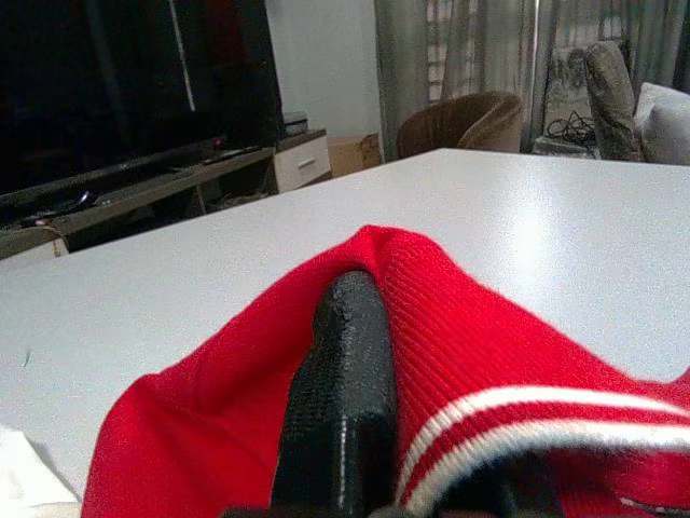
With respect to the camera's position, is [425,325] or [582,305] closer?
[425,325]

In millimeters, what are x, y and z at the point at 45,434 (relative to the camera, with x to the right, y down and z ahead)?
(-176, 100, 253)

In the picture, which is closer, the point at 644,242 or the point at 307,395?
the point at 307,395

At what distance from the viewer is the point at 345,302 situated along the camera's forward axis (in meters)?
0.074

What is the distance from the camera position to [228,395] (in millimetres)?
112

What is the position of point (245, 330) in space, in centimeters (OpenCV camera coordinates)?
(-2.5, 1.7, 10.5)

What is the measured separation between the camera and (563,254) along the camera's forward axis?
39.0 centimetres

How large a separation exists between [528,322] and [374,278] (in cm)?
2.9

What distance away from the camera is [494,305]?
69 mm

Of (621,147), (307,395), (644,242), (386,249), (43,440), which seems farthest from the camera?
(621,147)

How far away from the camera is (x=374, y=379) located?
0.196 feet

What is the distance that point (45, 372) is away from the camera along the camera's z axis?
0.322 metres

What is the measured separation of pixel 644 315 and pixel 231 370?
286 mm

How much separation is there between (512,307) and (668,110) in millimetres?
1144

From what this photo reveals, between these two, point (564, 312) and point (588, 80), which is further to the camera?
point (588, 80)

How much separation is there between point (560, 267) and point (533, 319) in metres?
0.333

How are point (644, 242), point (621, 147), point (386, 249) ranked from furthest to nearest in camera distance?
point (621, 147) → point (644, 242) → point (386, 249)

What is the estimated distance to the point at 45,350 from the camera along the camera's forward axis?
35.5 cm

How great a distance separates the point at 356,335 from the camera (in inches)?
2.60

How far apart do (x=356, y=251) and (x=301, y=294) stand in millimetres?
16

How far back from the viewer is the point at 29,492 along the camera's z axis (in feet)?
0.665

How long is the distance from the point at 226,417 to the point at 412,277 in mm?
71

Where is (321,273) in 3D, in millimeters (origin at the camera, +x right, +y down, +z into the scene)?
(-6, 3, 94)
